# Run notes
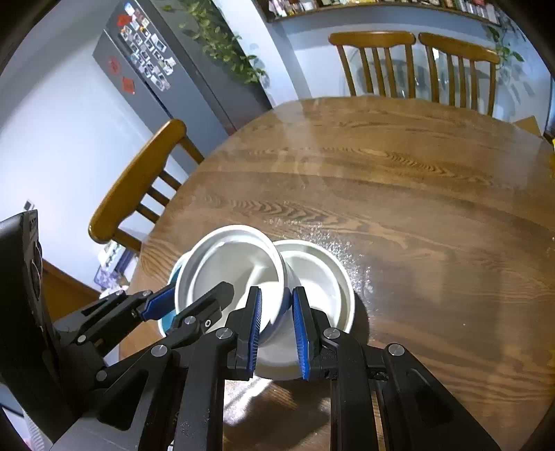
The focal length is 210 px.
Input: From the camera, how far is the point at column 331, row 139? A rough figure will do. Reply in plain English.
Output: Approximately 15 inches.
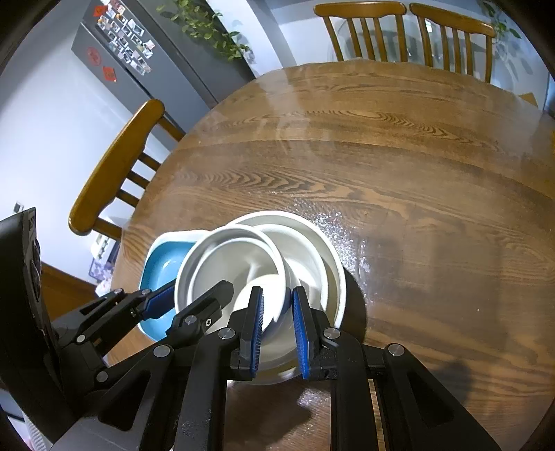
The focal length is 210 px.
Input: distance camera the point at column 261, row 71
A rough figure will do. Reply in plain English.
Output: 43 inches from the camera.
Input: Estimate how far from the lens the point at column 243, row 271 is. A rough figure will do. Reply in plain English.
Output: I'd say 7 inches.
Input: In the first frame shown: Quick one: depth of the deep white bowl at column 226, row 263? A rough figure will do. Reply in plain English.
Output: The depth is 6 inches.
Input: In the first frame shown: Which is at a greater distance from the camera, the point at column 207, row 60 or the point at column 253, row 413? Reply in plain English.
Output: Farther: the point at column 207, row 60
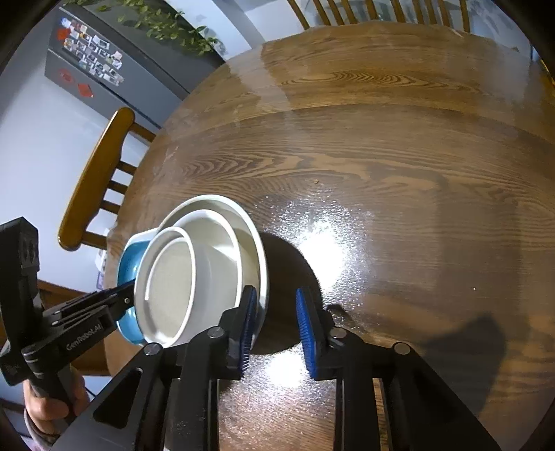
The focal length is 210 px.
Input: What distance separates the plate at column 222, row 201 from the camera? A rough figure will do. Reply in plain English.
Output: Roughly 6 inches.
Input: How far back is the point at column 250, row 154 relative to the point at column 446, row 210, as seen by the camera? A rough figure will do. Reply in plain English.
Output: Looks like 5 inches.
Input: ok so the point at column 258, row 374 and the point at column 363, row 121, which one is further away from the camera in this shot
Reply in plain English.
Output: The point at column 363, row 121 is the more distant one.
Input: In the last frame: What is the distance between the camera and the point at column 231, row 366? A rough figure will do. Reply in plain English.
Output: 3 inches or so.
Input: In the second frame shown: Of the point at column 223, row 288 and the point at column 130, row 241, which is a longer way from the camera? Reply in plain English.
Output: The point at column 130, row 241, it's more distant.
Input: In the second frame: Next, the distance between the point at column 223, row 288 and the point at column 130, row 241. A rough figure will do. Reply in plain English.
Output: About 14 inches apart.
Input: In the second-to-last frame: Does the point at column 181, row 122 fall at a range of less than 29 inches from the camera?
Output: no
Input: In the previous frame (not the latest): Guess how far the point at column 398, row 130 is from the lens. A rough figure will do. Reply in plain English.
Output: 9 inches, roughly.
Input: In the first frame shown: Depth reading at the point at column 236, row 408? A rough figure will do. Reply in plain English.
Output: It's 8 inches away.
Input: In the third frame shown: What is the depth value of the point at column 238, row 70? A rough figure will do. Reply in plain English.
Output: It's roughly 14 inches from the lens.
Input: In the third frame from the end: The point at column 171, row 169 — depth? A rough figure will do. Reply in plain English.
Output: Close to 70 inches.
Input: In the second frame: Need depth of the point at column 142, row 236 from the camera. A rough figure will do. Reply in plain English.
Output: Close to 14 inches.
